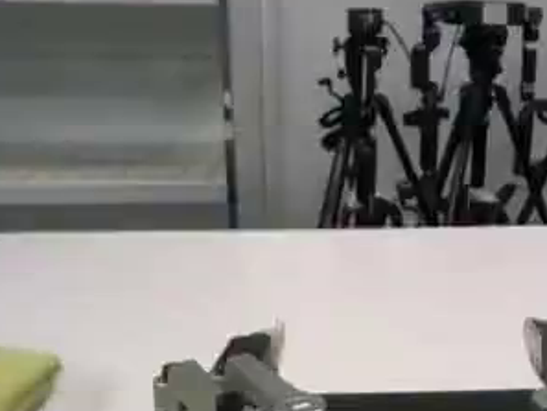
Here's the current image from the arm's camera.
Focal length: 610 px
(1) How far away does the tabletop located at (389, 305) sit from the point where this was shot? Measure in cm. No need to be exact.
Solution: 54
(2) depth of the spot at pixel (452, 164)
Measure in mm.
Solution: 1338
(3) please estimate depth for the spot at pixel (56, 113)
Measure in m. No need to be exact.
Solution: 1.60
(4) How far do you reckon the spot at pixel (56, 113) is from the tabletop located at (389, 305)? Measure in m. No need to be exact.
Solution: 1.27
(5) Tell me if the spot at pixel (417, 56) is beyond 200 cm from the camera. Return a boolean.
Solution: false
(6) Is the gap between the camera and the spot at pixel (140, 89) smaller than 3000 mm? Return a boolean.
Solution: true
